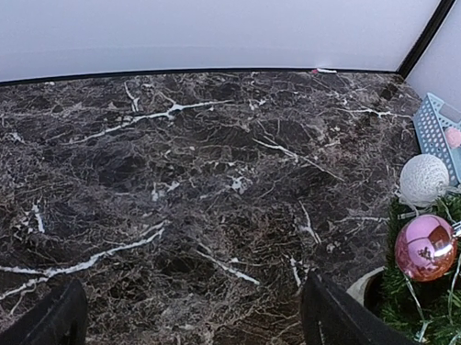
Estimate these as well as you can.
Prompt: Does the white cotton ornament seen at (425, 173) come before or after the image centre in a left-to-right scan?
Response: After

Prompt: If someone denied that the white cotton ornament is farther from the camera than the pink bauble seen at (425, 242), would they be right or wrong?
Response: Wrong

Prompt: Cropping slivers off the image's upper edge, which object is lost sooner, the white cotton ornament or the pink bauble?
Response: The white cotton ornament

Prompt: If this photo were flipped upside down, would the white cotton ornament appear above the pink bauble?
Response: No

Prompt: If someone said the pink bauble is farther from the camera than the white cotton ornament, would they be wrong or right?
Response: Wrong

